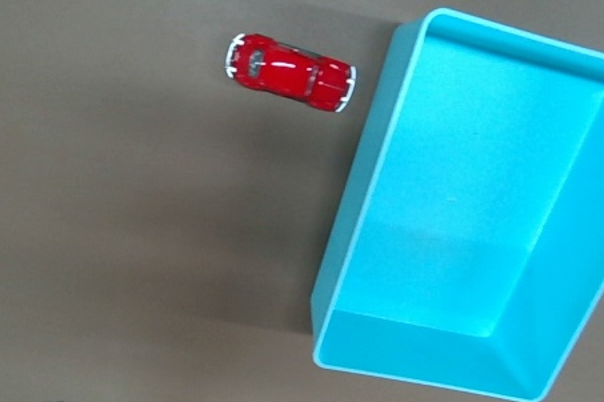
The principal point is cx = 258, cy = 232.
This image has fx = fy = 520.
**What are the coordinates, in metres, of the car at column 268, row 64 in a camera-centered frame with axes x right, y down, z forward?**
(0.009, -0.144, 0.443)

